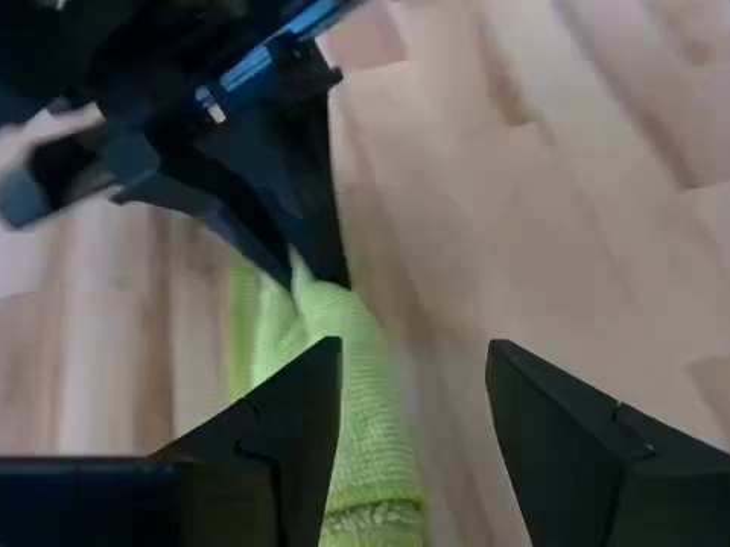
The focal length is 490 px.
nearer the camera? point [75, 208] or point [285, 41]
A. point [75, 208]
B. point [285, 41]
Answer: B
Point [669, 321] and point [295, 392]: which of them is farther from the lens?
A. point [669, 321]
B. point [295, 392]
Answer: A
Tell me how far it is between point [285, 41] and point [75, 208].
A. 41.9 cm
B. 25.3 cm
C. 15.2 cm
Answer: C
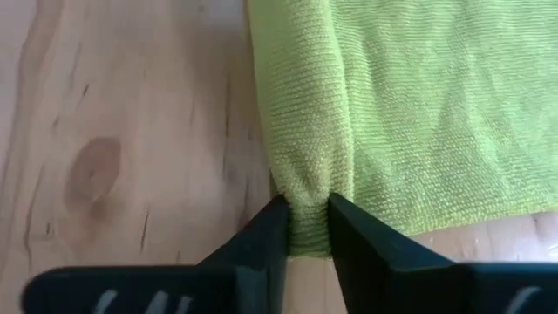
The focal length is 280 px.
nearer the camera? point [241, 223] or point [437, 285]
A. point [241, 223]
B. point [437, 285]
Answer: B
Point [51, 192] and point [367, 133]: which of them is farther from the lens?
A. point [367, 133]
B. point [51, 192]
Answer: A
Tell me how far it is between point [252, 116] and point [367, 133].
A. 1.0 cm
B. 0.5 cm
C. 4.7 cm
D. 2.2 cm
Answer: C
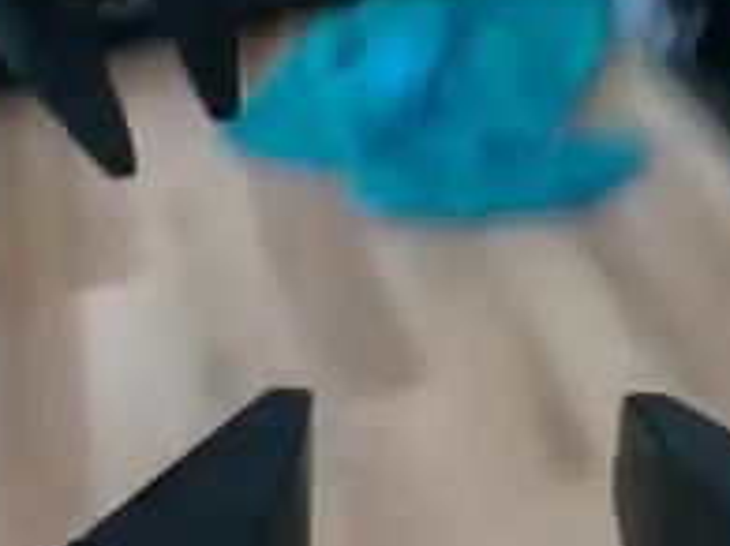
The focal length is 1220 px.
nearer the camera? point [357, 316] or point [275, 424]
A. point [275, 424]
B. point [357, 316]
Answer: A
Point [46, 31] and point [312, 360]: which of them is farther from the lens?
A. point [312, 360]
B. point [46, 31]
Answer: A
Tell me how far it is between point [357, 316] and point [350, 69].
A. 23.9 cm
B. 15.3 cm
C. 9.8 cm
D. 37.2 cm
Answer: B
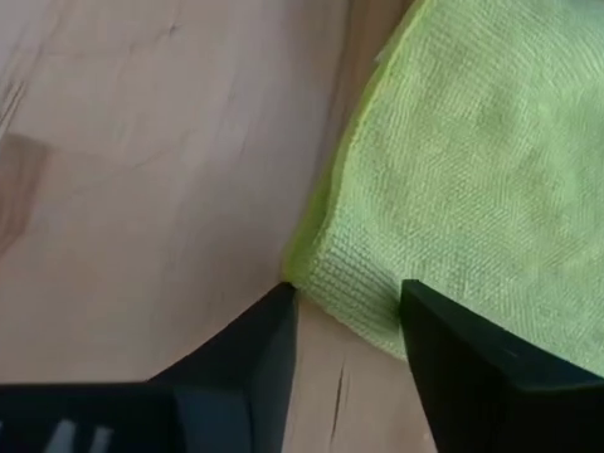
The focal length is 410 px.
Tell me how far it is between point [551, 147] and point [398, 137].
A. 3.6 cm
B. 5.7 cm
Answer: B
